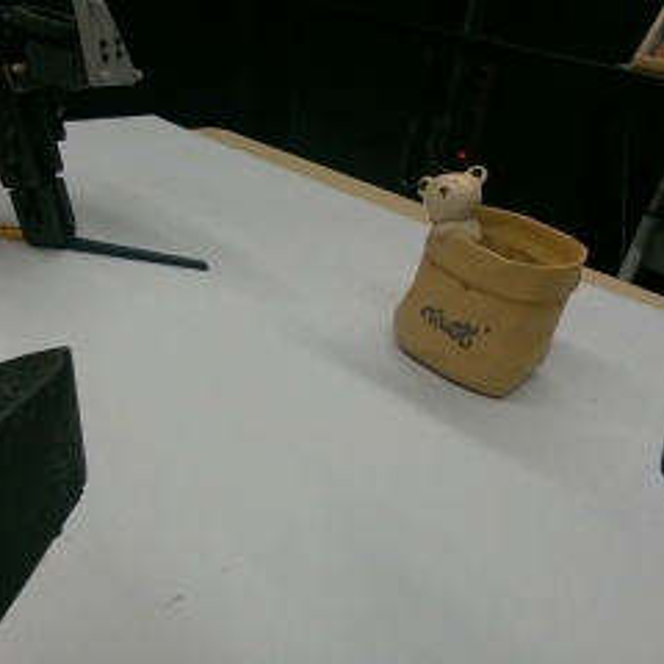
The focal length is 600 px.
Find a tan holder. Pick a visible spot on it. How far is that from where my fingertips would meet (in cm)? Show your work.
Where the fingertips would meet: at (367, 366), depth ≈ 11.2 cm
Tan holder: at (477, 314), depth ≈ 29.2 cm
Forward = object depth - fingertip depth = 29.2 - 11.2 = 18.0 cm
Right of the fingertips ≈ 6.7 cm
Down from the fingertips ≈ -1.5 cm
Straight-line distance = √(forward² + right² + down²) = √(18.0² + 6.7² + (-1.5)²) = 19.3 cm
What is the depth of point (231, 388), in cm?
29.1
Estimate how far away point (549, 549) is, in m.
0.231
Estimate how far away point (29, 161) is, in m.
0.351
